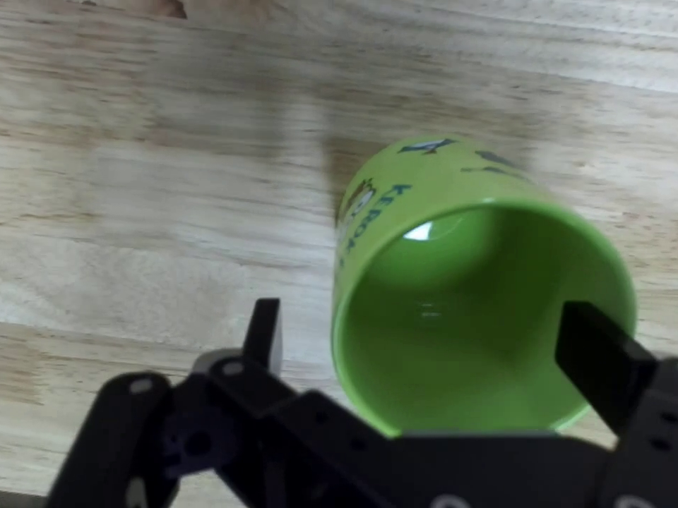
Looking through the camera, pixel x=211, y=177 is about 22.8 cm away.
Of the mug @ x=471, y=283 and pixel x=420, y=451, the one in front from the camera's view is pixel x=420, y=451.
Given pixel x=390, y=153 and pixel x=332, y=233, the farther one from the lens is pixel x=332, y=233.
